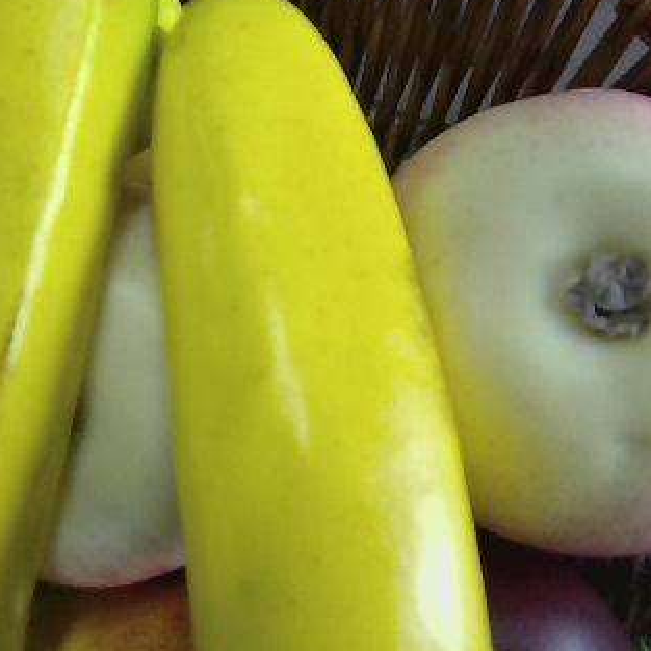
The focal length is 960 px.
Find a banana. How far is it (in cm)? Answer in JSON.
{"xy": [331, 539], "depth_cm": 11.7}
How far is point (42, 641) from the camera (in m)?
0.179
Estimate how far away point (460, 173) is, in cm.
15.8
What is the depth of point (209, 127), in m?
0.147
